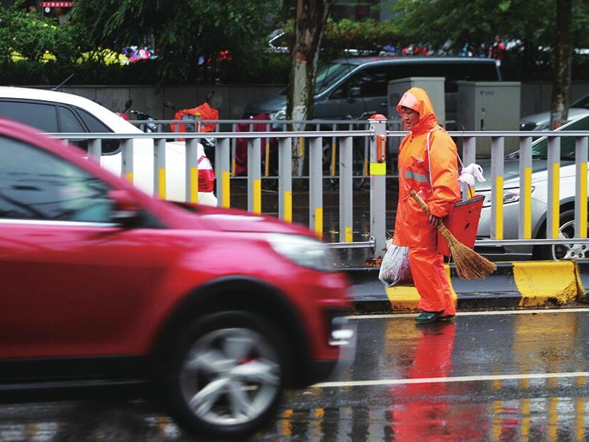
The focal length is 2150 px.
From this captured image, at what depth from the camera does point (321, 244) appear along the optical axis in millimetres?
11195

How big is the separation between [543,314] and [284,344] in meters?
7.34

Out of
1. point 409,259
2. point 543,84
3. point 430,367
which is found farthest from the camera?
point 543,84

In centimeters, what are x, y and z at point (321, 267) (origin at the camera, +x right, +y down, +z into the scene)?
(14, 24, 1093)

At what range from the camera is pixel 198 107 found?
37.9m

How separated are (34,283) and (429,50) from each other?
40.0m

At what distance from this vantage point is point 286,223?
11383 millimetres

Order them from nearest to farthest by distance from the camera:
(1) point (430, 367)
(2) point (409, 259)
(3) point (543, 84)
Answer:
(1) point (430, 367) < (2) point (409, 259) < (3) point (543, 84)

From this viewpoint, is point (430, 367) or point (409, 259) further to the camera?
point (409, 259)

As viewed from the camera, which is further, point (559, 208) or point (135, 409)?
point (559, 208)

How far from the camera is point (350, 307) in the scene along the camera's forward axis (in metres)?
17.5

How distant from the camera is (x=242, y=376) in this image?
1055cm

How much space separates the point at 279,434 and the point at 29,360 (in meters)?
1.62

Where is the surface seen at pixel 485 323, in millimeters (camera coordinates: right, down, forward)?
(1509, 809, 16981)

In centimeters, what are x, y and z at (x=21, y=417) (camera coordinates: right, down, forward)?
(-146, 105, 1154)

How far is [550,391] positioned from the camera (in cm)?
1279

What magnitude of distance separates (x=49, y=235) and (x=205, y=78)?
36.3m

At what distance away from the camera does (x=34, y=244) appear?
9956 millimetres

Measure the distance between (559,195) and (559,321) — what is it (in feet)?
6.02

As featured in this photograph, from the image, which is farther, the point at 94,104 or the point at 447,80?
the point at 447,80

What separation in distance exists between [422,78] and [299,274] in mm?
26585

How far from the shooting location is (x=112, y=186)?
34.2 feet

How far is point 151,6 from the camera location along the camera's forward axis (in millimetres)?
40974
